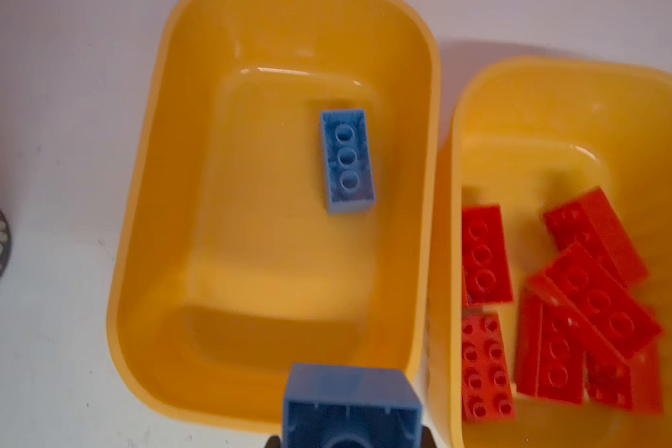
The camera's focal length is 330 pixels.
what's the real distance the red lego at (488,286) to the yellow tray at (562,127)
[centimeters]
Best guess: 12.8 centimeters.
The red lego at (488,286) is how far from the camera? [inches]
Depth: 8.6 inches.
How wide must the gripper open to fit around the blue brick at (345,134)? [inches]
1.3 inches
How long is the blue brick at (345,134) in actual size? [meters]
I'd say 0.068 meters.
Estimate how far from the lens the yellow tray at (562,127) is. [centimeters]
24.0 centimeters from the camera.
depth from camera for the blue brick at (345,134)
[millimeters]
It's roughly 232 millimeters from the lens.
